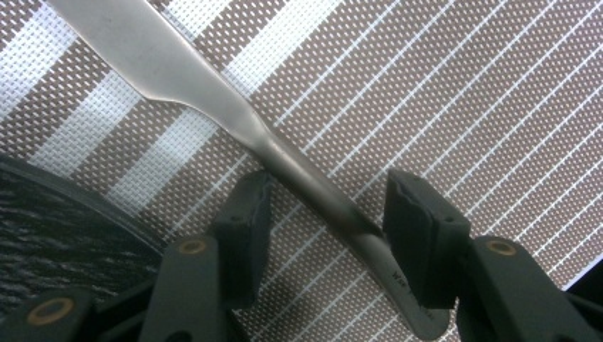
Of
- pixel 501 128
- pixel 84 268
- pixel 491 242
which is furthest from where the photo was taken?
pixel 501 128

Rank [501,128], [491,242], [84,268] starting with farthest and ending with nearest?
1. [501,128]
2. [84,268]
3. [491,242]

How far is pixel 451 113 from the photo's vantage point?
0.109 m

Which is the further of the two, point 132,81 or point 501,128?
point 501,128

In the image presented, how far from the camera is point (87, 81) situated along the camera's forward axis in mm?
90

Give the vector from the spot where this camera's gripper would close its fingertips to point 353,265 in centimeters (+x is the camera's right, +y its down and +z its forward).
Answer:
(1.1, 2.9, 0.5)

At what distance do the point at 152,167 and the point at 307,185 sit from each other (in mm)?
50

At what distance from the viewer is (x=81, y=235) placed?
0.082 meters

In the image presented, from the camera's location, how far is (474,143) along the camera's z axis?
0.113 m

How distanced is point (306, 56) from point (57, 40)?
0.071 m

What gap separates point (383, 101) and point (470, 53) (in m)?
0.034

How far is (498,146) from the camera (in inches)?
4.50

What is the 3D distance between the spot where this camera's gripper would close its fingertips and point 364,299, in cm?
4.8

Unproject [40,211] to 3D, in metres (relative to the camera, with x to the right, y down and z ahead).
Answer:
(-0.067, 0.010, 0.079)

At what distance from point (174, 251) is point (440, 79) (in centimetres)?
9.7

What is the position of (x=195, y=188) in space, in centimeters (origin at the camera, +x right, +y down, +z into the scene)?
(-3.5, 0.6, 10.2)

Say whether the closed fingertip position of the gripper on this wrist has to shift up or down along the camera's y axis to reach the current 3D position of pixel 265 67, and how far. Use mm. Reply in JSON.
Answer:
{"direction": "up", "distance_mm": 39}

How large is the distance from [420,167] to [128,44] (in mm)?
102

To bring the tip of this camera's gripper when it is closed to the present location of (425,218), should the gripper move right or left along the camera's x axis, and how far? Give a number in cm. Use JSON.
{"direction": "right", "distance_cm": 2.0}

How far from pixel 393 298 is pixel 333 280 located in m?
0.024

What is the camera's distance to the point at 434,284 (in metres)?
0.071

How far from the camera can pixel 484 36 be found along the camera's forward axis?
0.104 meters

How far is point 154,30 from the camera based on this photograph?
0.292 feet

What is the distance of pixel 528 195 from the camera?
0.121 m

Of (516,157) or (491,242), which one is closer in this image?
(491,242)

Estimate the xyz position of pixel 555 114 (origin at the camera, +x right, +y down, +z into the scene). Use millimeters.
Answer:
(95, -21, 114)
